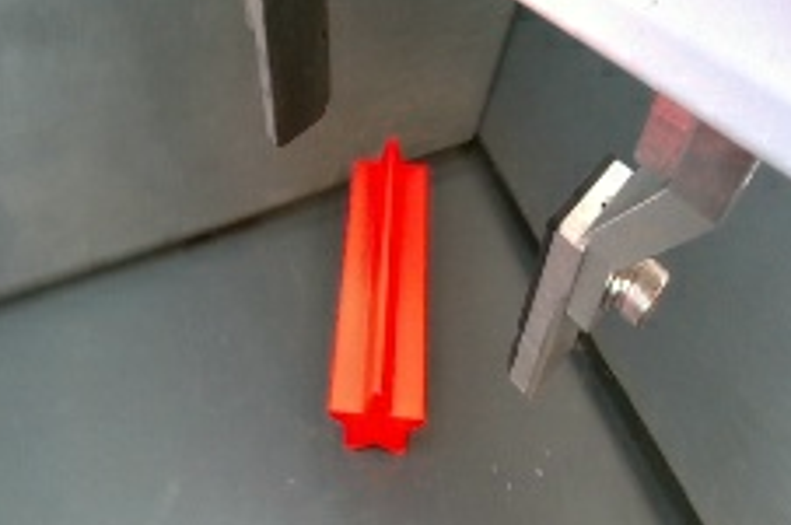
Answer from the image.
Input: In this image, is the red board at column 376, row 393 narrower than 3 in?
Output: yes
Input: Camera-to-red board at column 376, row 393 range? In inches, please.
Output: 7.4 in
